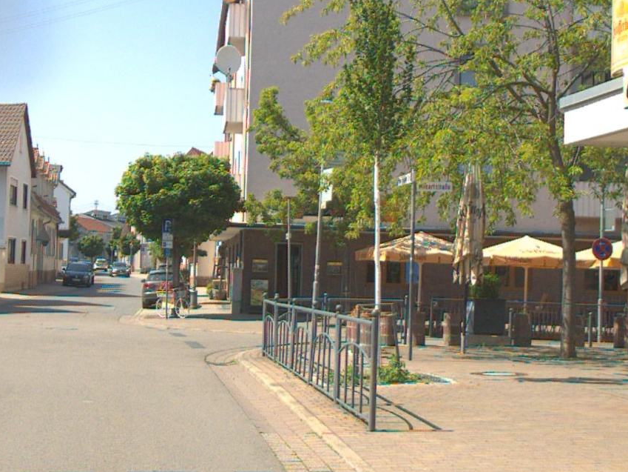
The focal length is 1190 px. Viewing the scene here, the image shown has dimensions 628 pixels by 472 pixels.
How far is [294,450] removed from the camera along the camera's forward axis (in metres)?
9.47

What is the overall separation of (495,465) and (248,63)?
1321 inches

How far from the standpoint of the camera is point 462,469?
8.66m

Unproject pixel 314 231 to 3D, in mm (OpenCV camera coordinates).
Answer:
(-19, -131, 34624)

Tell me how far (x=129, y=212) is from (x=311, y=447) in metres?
29.7

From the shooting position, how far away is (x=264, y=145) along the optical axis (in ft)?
133

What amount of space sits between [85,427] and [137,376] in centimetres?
552

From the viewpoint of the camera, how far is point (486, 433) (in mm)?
10505

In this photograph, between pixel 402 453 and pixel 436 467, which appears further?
pixel 402 453

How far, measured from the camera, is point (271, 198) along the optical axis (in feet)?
116

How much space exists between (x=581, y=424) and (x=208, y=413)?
3678 mm

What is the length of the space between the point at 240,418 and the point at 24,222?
52680 millimetres

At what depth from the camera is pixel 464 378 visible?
15291 mm

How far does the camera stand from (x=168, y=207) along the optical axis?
122 feet

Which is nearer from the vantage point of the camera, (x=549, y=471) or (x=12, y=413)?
(x=549, y=471)

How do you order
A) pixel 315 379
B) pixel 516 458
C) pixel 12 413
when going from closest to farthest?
pixel 516 458 < pixel 12 413 < pixel 315 379

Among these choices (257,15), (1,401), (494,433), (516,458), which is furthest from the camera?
(257,15)

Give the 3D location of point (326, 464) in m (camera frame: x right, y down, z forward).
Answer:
(0.09, 1.60, 8.84)

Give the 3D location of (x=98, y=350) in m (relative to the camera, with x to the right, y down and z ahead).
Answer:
(-3.89, 1.97, 21.24)

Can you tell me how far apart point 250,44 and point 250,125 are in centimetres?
286

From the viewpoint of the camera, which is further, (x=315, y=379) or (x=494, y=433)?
(x=315, y=379)

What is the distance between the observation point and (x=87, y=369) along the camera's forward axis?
17482 mm

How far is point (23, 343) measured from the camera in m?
22.3
